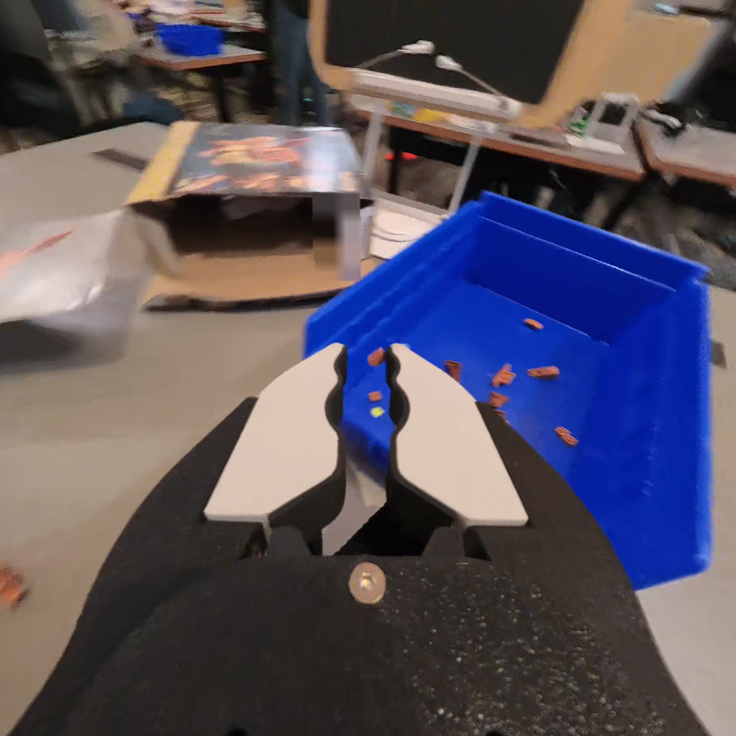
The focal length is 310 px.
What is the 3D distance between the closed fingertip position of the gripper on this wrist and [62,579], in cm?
22.7

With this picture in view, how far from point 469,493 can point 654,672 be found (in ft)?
0.114

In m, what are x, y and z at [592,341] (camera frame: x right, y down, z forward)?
(0.254, -0.030, 0.350)

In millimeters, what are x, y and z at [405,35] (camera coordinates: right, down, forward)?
(44, -387, 360)

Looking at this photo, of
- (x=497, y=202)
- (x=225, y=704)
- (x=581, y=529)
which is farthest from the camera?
(x=497, y=202)

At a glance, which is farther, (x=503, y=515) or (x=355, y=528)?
(x=355, y=528)

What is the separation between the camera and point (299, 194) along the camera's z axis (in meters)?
0.340

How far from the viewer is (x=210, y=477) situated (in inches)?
2.76

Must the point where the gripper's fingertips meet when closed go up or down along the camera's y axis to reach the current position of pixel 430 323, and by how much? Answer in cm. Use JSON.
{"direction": "up", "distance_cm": 4.1}

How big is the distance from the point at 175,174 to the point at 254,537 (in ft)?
1.445

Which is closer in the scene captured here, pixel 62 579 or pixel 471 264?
pixel 62 579

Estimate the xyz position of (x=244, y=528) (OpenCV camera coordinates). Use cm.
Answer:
(-2.4, 3.2, 6.1)

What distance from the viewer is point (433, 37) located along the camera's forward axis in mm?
351

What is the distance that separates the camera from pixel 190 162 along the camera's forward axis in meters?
0.381

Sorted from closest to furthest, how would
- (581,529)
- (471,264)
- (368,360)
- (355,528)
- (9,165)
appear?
(581,529) → (355,528) → (368,360) → (471,264) → (9,165)

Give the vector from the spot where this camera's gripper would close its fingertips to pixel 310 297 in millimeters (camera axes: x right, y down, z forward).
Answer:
(-64, -70, 201)

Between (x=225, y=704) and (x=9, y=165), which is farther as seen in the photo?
(x=9, y=165)

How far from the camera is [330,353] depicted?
0.383 feet

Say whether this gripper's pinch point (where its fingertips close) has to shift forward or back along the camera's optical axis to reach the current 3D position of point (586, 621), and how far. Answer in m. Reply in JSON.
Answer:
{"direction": "back", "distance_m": 0.095}

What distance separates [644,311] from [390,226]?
330 millimetres

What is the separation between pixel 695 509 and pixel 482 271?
31.0 cm

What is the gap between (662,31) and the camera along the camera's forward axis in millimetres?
1091

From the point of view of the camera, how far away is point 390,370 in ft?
0.393

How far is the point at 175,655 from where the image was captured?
0.042 metres

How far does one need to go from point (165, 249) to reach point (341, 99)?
450.9 centimetres

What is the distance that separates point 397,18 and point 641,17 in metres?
1.425

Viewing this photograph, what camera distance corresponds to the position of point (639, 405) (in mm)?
222
